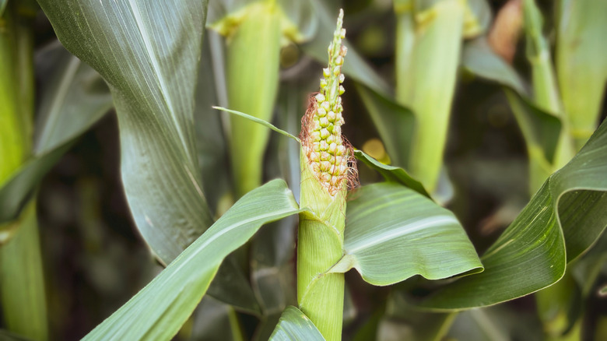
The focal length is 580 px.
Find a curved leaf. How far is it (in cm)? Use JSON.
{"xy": [403, 237], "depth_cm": 40.8}
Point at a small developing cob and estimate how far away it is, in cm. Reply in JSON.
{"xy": [328, 122], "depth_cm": 35.7}
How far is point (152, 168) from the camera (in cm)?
43.8
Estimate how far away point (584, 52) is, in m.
0.58
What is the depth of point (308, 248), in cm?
38.5
